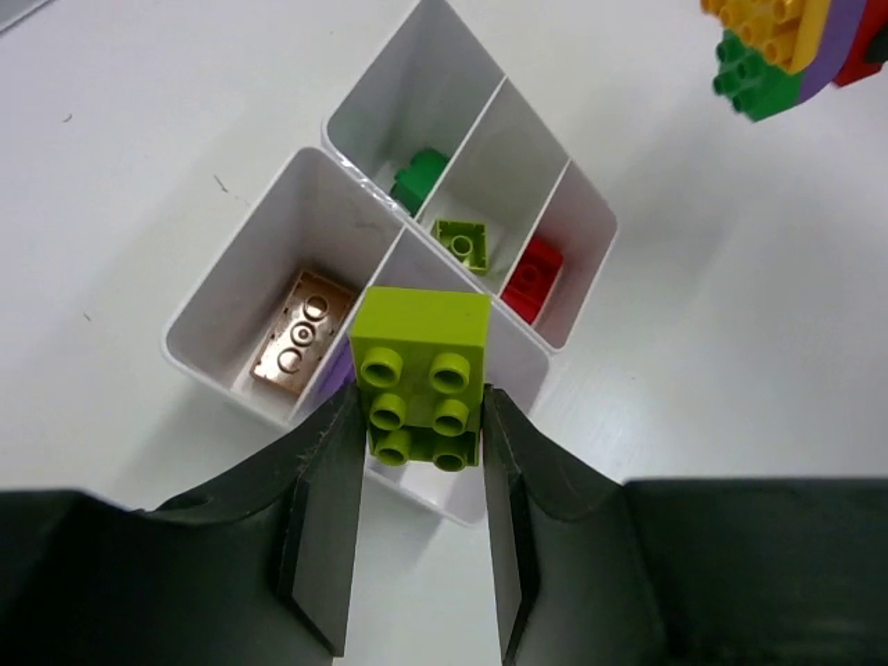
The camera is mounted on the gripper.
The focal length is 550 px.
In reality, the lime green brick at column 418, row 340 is 0.031 m wide.
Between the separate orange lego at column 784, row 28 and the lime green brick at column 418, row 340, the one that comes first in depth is the lime green brick.
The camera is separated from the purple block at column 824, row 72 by 0.224 m.
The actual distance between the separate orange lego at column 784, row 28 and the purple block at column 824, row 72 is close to 0.037 m.
